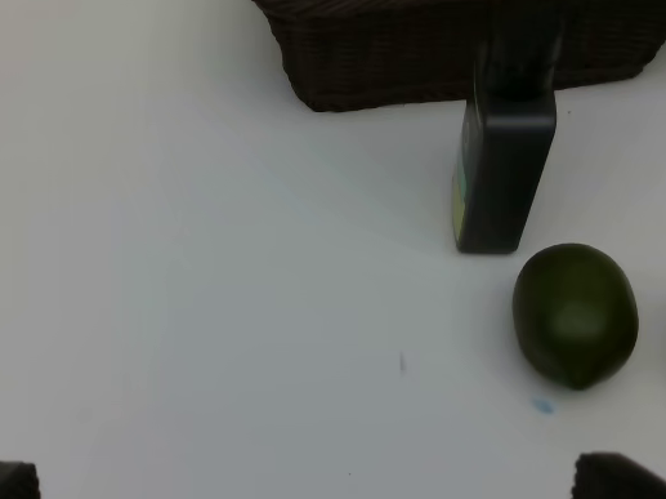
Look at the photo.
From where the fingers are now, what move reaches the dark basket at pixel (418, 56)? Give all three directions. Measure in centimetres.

right 8.1, up 2.1, forward 39.1

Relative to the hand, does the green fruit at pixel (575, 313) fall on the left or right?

right

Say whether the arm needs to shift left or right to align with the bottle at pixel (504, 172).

right

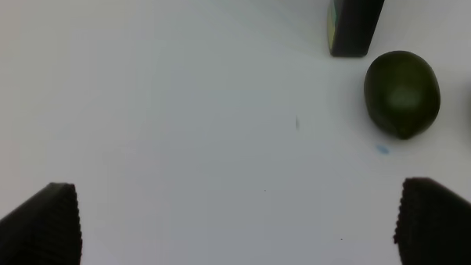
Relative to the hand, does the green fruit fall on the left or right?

right

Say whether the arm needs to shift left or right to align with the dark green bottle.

right

